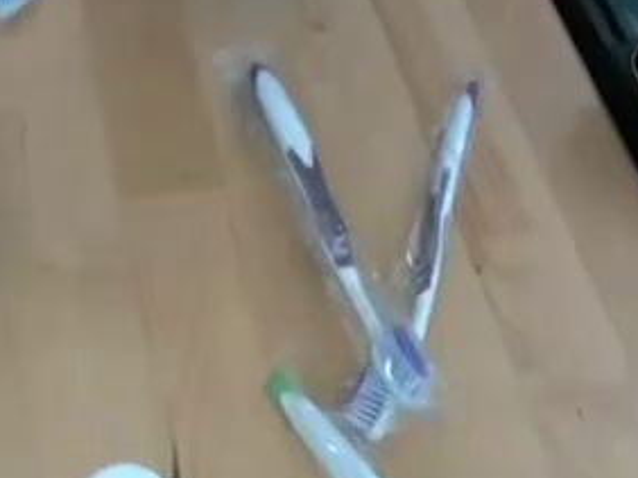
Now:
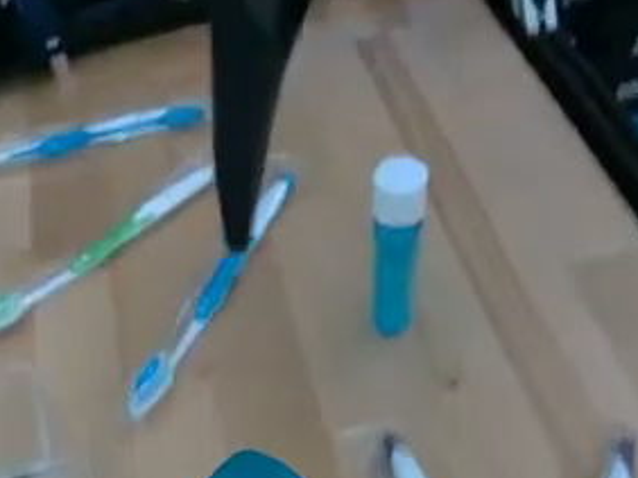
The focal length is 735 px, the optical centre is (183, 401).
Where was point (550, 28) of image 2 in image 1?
out of view
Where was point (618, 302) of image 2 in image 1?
out of view
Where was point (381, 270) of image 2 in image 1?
out of view
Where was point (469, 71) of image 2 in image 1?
out of view
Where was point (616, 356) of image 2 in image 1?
[473, 20]
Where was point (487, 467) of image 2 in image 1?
[346, 97]
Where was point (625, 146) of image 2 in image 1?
out of view
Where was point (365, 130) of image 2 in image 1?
out of view
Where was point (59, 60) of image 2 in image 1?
out of view
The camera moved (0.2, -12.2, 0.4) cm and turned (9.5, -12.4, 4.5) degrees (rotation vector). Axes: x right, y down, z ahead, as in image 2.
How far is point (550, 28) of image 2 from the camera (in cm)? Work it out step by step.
Same point in image 1: out of view, so can't triangulate
Depth by eye ≈ 47.1 cm
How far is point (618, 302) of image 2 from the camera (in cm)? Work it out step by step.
Same point in image 1: out of view, so can't triangulate
Depth by eye ≈ 36.0 cm
